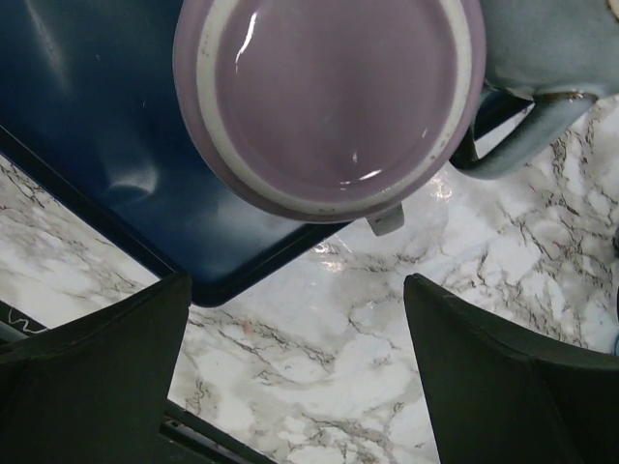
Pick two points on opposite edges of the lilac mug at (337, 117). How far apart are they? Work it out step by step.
Real size ≈ 7.8 cm
Edge pixels: (184, 117), (472, 117)
Size in the image = 472 − 184 = 288 px
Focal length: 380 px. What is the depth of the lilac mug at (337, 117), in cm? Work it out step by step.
Distance = focal length × real size ÷ size in the image = 380 × 7.8 ÷ 288 = 10.3 cm
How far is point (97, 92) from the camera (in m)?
0.167
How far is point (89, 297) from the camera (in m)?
0.226
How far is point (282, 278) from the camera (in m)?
0.234
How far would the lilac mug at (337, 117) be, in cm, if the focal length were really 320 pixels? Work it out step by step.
Distance = focal length × real size ÷ size in the image = 320 × 7.8 ÷ 288 = 8.7 cm
